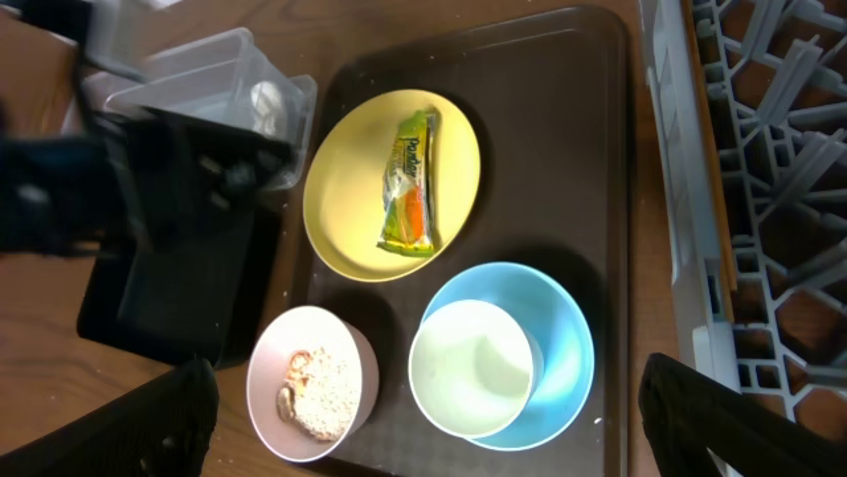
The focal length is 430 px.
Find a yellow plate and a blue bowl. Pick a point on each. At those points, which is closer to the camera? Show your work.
Yellow plate: pixel (342, 200), depth: about 43.1 cm
Blue bowl: pixel (504, 284), depth: about 31.3 cm
Depths: 31.3 < 43.1
Closer: blue bowl
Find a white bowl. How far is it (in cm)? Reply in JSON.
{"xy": [307, 329], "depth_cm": 37.9}
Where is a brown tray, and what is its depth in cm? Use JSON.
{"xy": [531, 72], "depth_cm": 37.5}
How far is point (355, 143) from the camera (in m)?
0.44
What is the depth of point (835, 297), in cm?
24.4
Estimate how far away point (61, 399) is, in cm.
56.4
